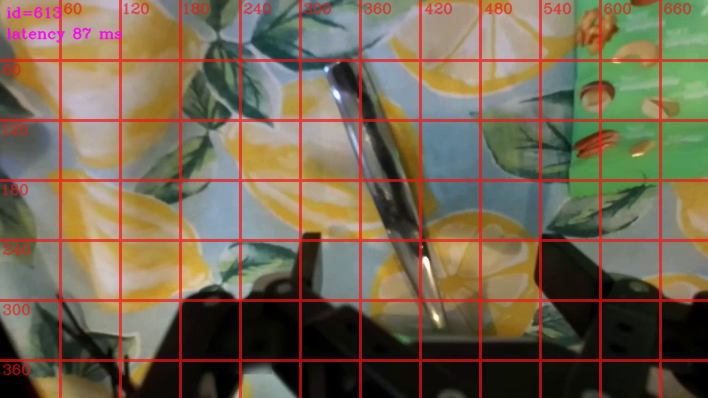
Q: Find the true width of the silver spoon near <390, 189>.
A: Maybe 1.6 cm.
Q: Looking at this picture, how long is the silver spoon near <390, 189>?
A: It's 12.6 cm long.
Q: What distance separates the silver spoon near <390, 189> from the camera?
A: Roughly 16.4 cm.
